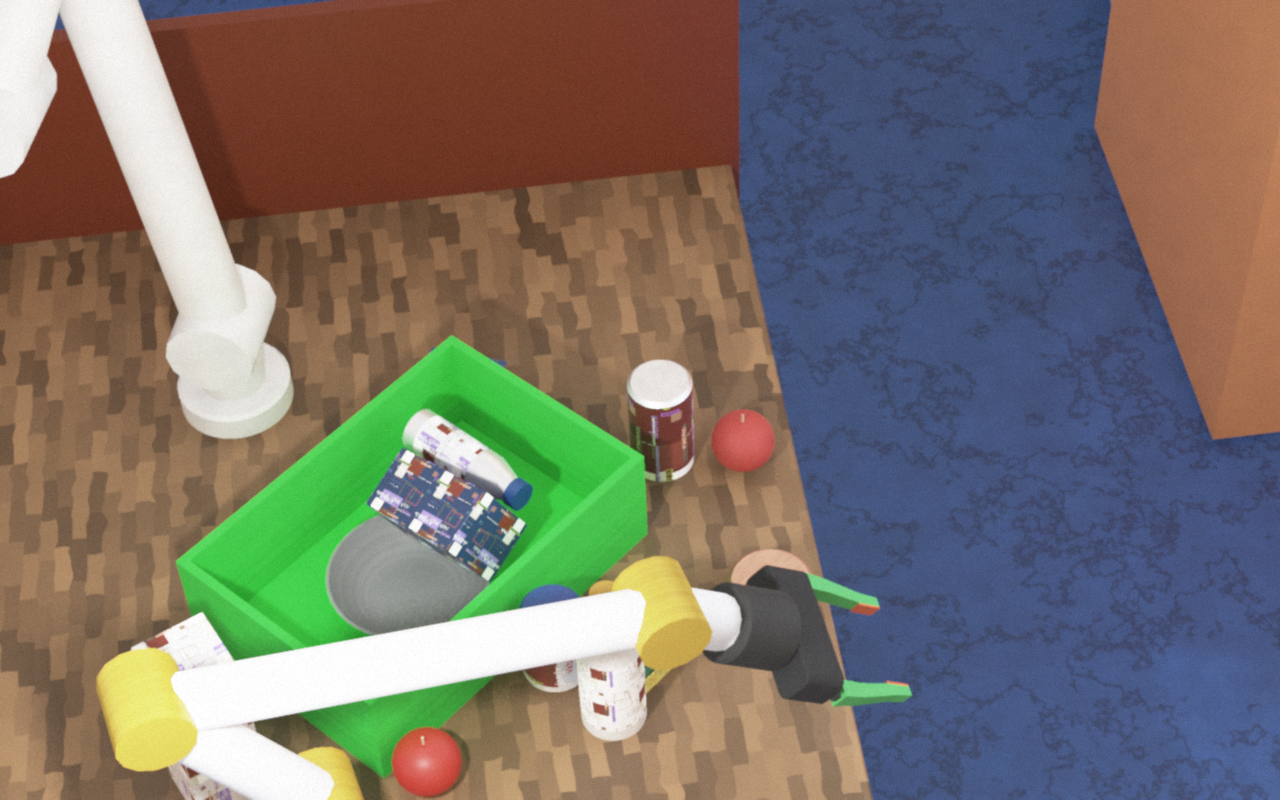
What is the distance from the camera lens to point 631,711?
228.4 cm

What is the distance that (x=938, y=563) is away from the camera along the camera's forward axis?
129.46 inches

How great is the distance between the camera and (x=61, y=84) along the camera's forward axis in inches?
103.55

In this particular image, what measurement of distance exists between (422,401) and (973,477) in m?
1.122

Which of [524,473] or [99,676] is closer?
[99,676]

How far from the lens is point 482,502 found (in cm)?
232.8

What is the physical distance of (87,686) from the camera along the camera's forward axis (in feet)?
7.782

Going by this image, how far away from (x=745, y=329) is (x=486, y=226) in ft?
1.106

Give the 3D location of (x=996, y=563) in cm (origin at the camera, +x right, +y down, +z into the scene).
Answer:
(48.0, 22.0, 328.5)

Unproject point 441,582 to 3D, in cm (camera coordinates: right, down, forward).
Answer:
(-19.8, 18.2, 243.4)

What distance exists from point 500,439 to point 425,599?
21.4 centimetres

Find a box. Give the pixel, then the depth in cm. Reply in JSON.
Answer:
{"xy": [446, 514], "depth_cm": 233.5}

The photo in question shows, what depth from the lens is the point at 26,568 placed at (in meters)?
2.473

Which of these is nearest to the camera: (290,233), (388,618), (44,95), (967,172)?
(44,95)

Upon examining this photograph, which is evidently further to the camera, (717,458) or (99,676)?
(717,458)

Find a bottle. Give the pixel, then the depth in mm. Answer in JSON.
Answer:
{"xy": [465, 458], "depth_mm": 2391}

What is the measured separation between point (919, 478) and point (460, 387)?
103.2 cm

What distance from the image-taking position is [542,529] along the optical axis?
2.481 m

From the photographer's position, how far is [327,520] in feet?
8.115
